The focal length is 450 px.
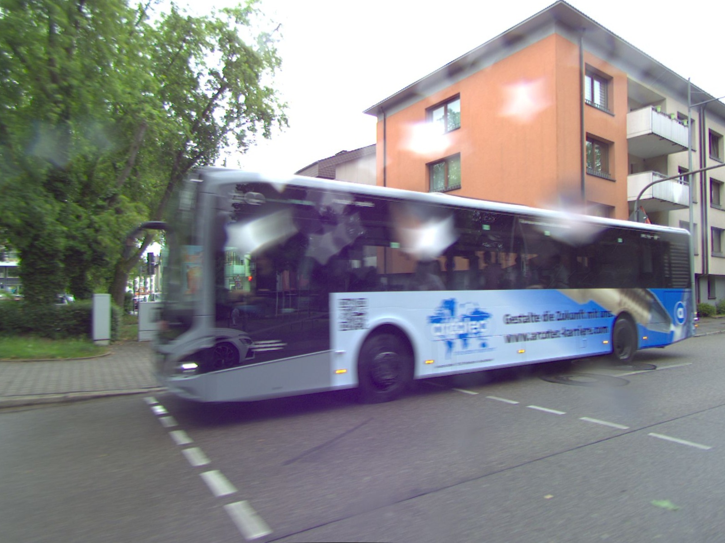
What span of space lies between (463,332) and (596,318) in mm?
3626

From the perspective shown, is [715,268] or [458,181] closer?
[458,181]

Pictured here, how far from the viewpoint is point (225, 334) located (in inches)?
197

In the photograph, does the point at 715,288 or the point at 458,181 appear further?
the point at 715,288

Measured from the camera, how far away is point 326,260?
5.94 metres

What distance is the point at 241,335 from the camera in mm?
5097

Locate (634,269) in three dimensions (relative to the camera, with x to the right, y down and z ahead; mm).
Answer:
(6596, -36, 11099)

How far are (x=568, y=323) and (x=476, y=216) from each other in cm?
295

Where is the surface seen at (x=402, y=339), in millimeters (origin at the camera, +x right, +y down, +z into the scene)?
(555, 932, 6371)

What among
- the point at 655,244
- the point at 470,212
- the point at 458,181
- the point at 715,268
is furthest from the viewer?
the point at 715,268

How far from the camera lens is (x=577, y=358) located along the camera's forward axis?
31.3ft

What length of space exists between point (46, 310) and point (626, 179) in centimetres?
2284

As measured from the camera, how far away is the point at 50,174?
37.7 ft

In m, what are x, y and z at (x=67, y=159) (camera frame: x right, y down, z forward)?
(-7.91, -2.88, 11.67)

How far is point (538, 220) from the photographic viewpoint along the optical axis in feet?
26.7

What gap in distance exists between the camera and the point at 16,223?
1114 cm

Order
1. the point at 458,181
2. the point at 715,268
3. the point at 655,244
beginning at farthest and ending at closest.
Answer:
the point at 715,268 → the point at 458,181 → the point at 655,244

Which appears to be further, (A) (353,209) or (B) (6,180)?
(B) (6,180)

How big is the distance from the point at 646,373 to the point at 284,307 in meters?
6.61

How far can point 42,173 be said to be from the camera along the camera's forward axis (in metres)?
11.4

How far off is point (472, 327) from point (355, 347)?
86.5 inches

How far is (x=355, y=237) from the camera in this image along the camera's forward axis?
8.35m

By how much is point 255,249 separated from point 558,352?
5.94 meters
